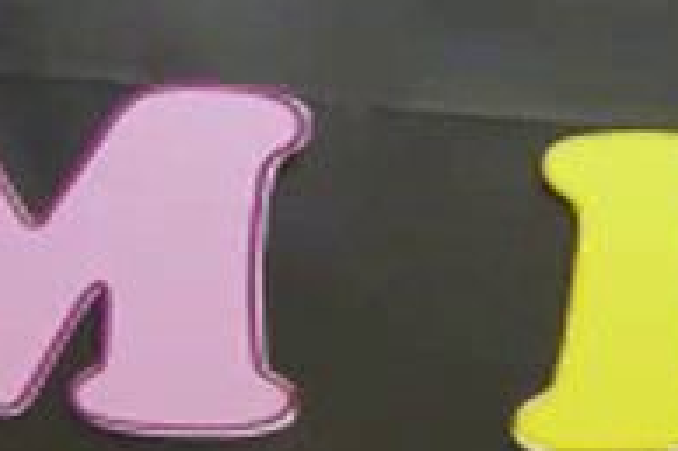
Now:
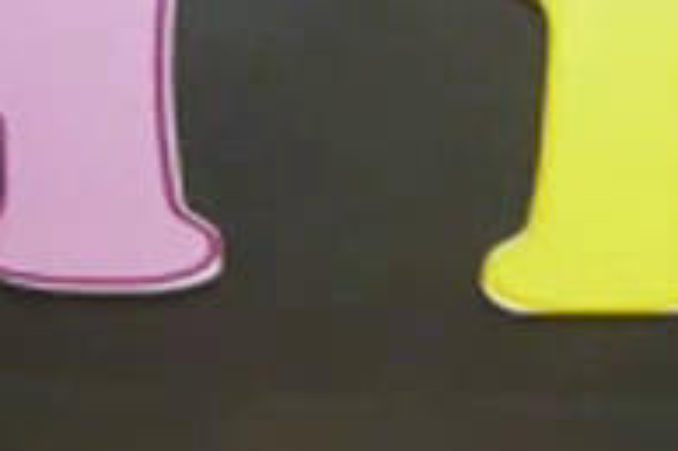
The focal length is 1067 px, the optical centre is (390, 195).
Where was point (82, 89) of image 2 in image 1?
[183, 267]
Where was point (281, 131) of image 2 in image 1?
[349, 304]
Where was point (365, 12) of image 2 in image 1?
[425, 206]
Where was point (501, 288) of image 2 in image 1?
[528, 434]
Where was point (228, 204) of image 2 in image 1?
[303, 366]
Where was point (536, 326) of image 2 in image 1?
out of view
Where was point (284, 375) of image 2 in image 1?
out of view
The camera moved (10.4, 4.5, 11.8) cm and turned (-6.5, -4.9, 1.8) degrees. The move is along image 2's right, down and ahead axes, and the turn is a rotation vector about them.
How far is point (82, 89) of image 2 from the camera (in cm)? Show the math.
In image 1: (183, 267)
Lens distortion: too large to triangulate
Depth by eye ≈ 61.7 cm
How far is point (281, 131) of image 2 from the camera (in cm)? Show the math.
In image 1: (349, 304)
Lens distortion: too large to triangulate
Depth by eye ≈ 63.0 cm
